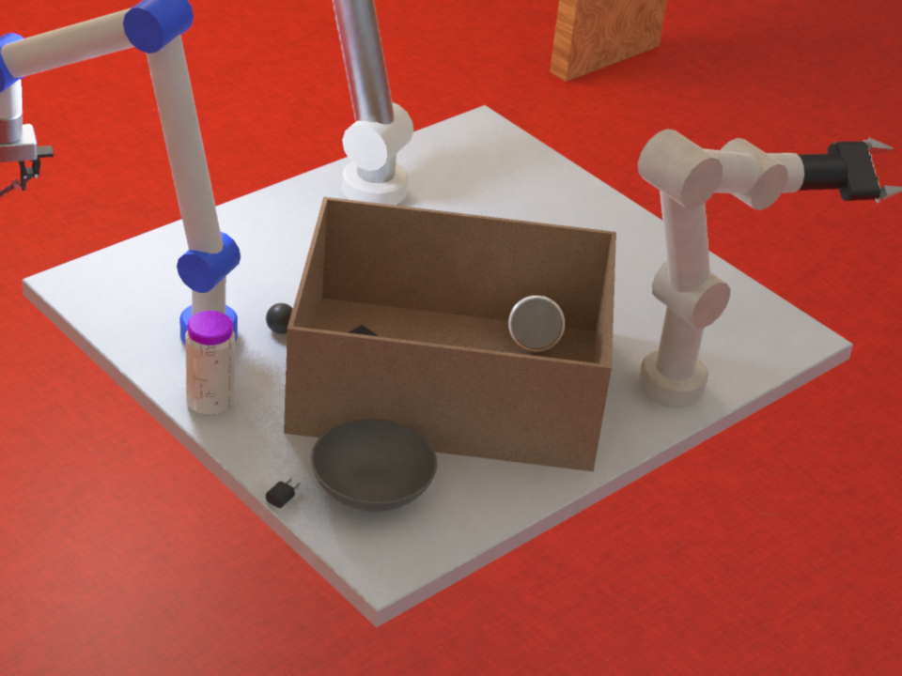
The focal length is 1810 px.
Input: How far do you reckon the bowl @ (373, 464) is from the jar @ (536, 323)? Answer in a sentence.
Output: The distance separating the bowl @ (373, 464) and the jar @ (536, 323) is roughly 29 cm.
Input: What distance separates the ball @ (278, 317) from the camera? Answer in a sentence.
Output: The ball @ (278, 317) sits 246 cm from the camera.
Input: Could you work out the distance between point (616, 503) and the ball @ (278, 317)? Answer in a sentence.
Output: Between point (616, 503) and the ball @ (278, 317), the distance is 113 cm.
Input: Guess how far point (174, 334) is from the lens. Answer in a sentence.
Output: The photo places point (174, 334) at a depth of 246 cm.
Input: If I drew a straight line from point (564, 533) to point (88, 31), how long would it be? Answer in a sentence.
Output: As the crow flies, point (564, 533) to point (88, 31) is 145 cm.
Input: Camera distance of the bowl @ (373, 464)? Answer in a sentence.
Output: The distance from the camera to the bowl @ (373, 464) is 228 cm.
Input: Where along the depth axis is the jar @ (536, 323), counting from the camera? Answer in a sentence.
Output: The jar @ (536, 323) appears at a camera distance of 236 cm.
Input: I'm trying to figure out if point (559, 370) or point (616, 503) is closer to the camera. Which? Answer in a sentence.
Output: Comparing point (559, 370) and point (616, 503), the smaller distance from the camera belongs to point (559, 370).
